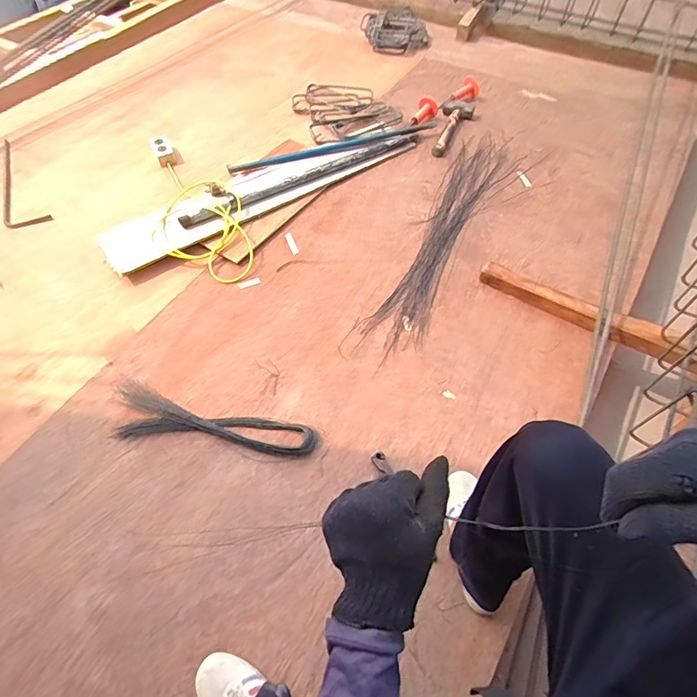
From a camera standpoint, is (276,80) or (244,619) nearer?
(244,619)

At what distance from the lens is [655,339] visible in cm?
112.8

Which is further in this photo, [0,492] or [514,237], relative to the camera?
[514,237]

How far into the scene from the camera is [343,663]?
34.4cm

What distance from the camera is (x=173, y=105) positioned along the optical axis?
6.070ft

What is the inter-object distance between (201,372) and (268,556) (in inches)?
17.65

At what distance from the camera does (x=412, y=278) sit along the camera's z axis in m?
1.25

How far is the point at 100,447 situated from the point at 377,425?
0.60m

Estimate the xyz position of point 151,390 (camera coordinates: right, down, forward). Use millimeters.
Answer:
(-446, 95, 1032)

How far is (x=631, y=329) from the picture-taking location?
1143mm

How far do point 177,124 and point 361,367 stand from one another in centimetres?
133.7

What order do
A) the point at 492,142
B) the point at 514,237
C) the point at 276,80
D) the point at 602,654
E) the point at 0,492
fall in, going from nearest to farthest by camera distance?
the point at 602,654 → the point at 0,492 → the point at 514,237 → the point at 492,142 → the point at 276,80

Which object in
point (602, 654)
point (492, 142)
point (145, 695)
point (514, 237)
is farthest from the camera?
point (492, 142)

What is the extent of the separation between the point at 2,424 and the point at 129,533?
1.338 feet

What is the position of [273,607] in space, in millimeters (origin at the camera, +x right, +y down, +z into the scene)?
(-137, 471, 827)

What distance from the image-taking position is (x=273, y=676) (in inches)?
30.07

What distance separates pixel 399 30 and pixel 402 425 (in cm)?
208.1

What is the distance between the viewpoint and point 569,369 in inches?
43.44

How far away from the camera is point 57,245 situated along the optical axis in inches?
52.53

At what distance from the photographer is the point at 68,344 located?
111.1cm

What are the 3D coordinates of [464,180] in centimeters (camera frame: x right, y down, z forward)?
(38.9, -56.5, 152.8)

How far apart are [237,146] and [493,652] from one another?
1.66 meters

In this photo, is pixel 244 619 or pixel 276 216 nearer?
pixel 244 619
